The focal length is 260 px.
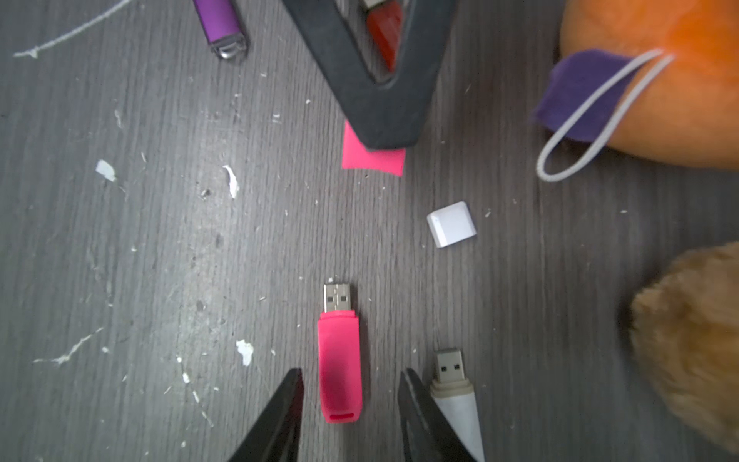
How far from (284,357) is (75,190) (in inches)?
4.94

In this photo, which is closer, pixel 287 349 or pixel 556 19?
pixel 287 349

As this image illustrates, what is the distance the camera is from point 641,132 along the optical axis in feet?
0.30

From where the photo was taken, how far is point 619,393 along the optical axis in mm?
122

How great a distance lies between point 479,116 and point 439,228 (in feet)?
0.20

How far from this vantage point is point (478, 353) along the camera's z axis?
0.12 m

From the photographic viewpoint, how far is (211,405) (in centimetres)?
11.7

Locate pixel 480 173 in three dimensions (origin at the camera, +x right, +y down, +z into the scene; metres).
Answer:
(0.063, -0.028, 0.131)

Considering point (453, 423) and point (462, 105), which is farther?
point (462, 105)

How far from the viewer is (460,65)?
0.14 meters

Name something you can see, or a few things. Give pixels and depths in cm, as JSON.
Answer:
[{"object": "grey wood-grain table", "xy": [160, 240], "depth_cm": 12.3}, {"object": "white square cap", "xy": [452, 225], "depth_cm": 12.0}, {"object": "white usb stick", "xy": [452, 384], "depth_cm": 11.5}, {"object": "pink plastic usb drive", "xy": [340, 360], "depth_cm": 11.0}]

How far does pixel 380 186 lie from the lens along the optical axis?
12.8 centimetres

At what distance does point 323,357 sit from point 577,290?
0.412ft

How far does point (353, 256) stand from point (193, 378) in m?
0.09

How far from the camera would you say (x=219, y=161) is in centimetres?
12.7

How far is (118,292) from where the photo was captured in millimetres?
120

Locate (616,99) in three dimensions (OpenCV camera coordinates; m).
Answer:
(0.090, -0.043, 0.089)
